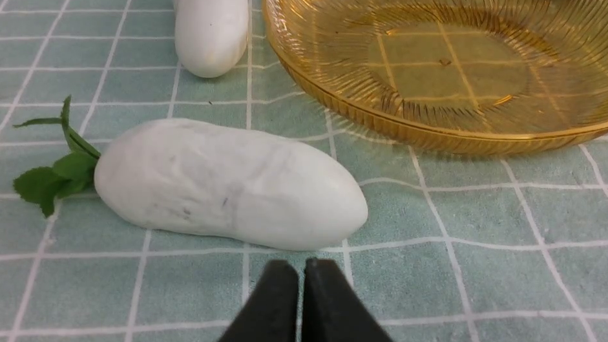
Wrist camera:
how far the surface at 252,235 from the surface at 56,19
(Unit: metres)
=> Just about 0.275m.
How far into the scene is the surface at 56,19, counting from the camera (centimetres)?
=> 42.7cm or so.
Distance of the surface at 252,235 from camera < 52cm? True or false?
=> True
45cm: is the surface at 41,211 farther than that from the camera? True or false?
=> False
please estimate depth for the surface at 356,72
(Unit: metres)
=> The depth is 0.380m.
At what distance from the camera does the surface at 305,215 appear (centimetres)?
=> The camera is 24.7cm from the surface at 305,215.
